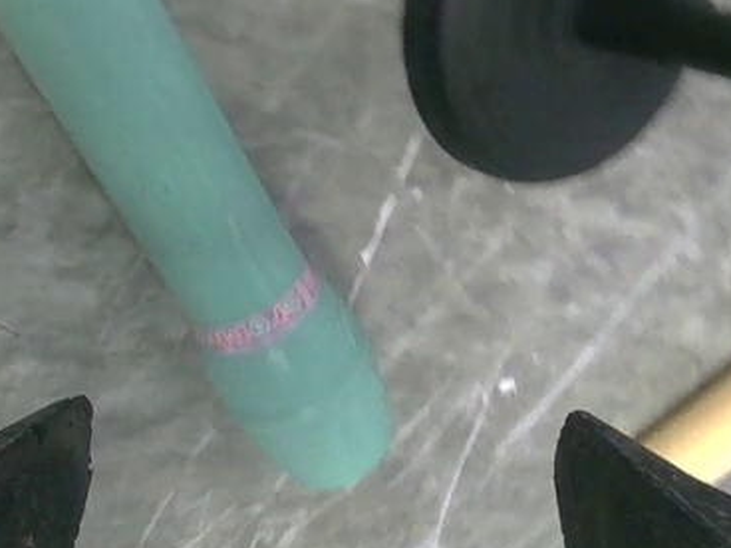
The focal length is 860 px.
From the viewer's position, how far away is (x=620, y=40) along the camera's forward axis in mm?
243

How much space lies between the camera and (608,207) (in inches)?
12.51

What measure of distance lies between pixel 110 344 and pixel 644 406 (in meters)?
0.244

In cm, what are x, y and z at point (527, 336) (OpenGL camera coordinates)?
(6.1, -2.4, -32.4)

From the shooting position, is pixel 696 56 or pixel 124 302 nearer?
pixel 696 56

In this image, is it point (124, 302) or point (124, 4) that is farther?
point (124, 302)

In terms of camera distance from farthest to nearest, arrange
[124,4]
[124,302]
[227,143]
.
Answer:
[124,302] → [227,143] → [124,4]

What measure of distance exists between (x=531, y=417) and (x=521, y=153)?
0.409 ft

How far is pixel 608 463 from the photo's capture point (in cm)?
11.6

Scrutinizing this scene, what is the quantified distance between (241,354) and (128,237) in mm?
46

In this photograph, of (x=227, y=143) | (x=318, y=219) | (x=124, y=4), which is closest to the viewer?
(x=124, y=4)

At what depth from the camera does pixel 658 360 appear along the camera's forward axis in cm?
37.3

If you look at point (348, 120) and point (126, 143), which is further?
point (348, 120)

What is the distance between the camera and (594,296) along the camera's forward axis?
0.335 m

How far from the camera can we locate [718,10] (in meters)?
0.214

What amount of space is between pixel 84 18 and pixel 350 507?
0.669ft

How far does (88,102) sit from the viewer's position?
0.605 feet

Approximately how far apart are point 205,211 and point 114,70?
3.8cm

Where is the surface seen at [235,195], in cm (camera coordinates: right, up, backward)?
(-3.1, 1.9, -20.6)

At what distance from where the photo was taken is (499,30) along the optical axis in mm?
245

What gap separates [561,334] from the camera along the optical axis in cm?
33.4

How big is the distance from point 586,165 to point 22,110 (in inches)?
6.82

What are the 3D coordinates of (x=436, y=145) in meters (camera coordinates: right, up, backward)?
(0.022, 0.040, -0.269)
